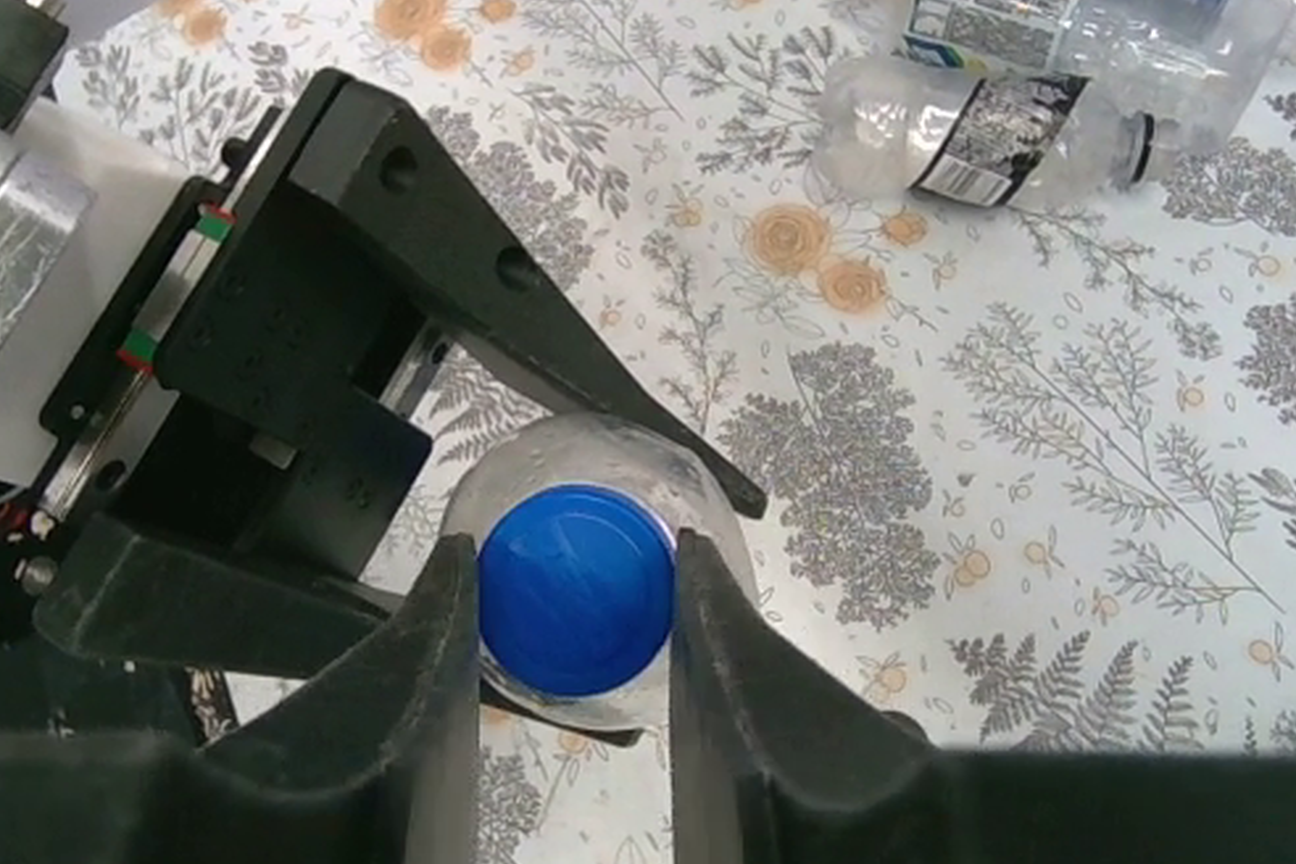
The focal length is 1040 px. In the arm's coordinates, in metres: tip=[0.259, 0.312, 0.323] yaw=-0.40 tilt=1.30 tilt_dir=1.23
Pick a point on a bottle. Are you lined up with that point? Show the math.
Bottle: at (575, 507)
Where the gripper would land if lowered vertically: (586, 558)
Offset right in the image ≈ 0.000 m
Offset up in the image ≈ 0.005 m
Image right, in the arm's axes = (cos(yaw), sin(yaw)) = (cos(-0.40), sin(-0.40)) = (0.921, -0.389)
Image up, in the arm's axes = (-sin(yaw), cos(yaw)) = (0.389, 0.921)
Move = offset right · image right + offset up · image up = 0.000 · (0.921, -0.389) + 0.005 · (0.389, 0.921) = (0.002, 0.005) m
New position = tip + move = (0.259, 0.312) + (0.002, 0.005) = (0.261, 0.317) m
Length of the move = √(0.002² + 0.005²) = 0.005 m
Lined up (within 0.02 m)? 0.005 < 0.02, so yes
